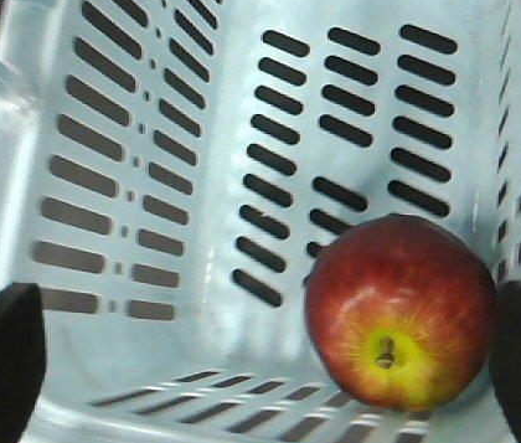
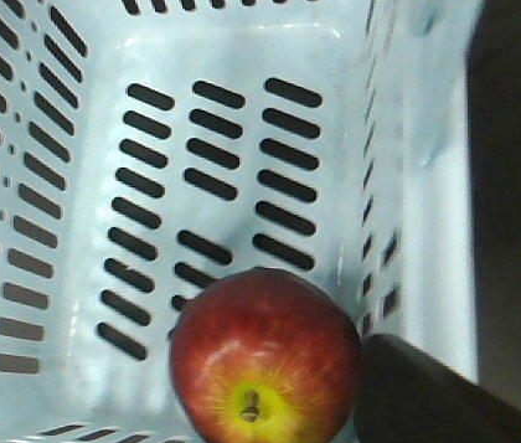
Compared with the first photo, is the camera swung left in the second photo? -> No
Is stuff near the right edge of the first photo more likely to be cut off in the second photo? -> No
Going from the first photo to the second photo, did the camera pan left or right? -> Right
